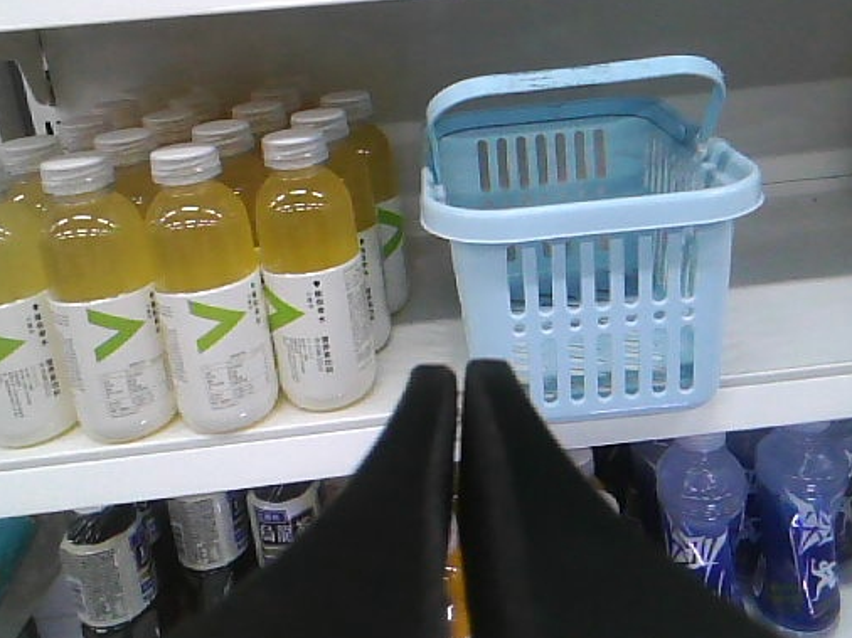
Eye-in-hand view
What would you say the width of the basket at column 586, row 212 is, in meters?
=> 0.158 meters
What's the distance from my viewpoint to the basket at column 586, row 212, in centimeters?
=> 44.5 centimeters
